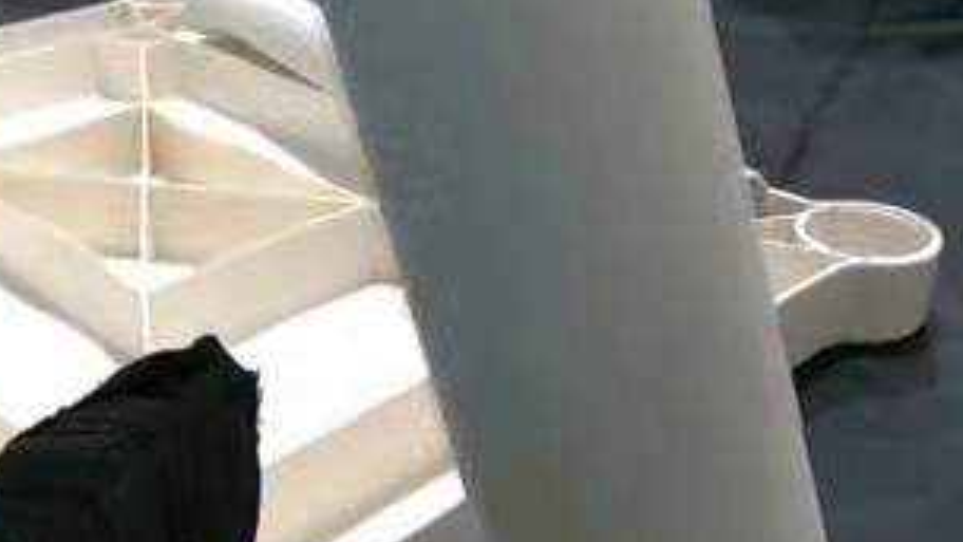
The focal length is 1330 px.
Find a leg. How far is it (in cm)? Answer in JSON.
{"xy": [562, 309], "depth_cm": 11.0}
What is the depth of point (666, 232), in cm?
11.1
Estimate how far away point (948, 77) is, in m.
0.749
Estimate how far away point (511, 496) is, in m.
0.117
